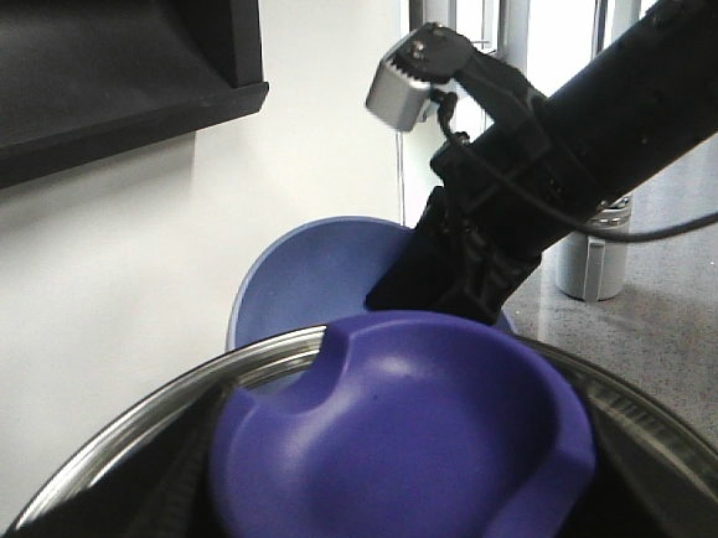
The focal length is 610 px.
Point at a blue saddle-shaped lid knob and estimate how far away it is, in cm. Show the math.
Location: (428, 449)
Edge pixels: (213, 441), (592, 441)
Size in pixels = 592 - 213 = 379 px
Physical size ~ 5.6 cm
Depth = focal length * physical size / size in pixels = 610 * 5.6 / 379 = 9.0 cm
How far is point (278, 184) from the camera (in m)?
0.62
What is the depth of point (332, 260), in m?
0.32
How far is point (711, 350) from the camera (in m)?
0.70
